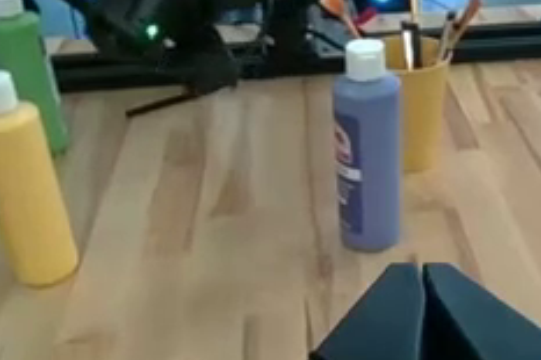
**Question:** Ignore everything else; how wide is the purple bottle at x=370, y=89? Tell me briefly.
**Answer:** Around 0.047m across.

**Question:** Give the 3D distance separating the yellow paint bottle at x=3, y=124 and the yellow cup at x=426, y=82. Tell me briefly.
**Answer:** About 0.327m apart.

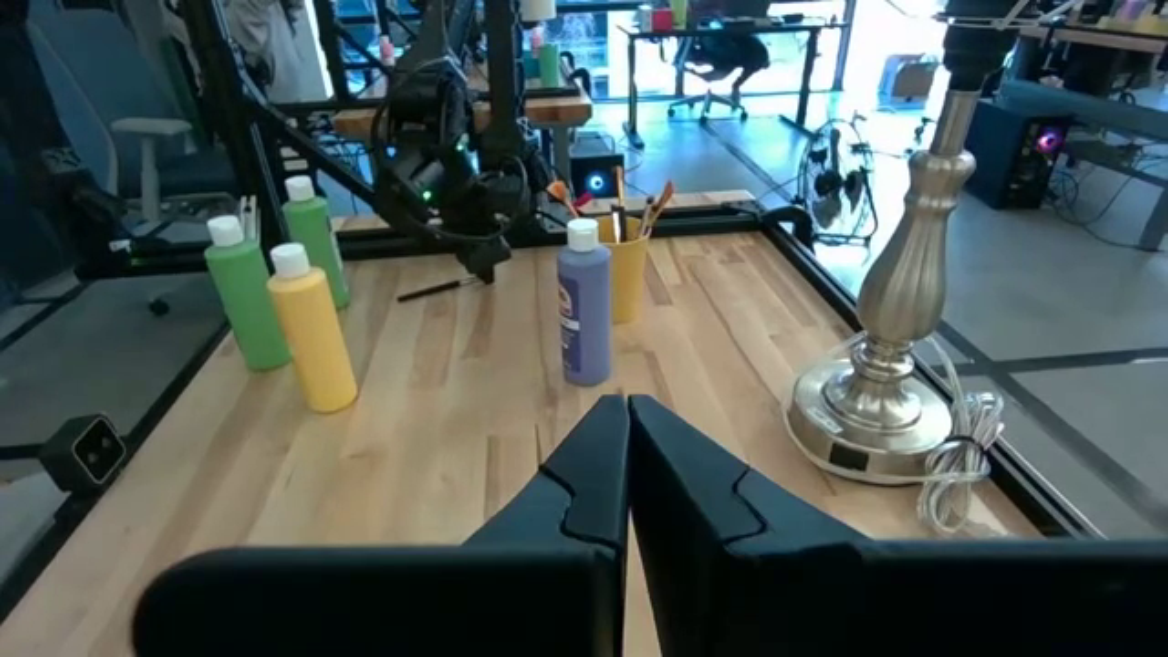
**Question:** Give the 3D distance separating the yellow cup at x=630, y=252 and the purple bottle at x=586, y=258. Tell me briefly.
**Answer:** About 0.124m apart.

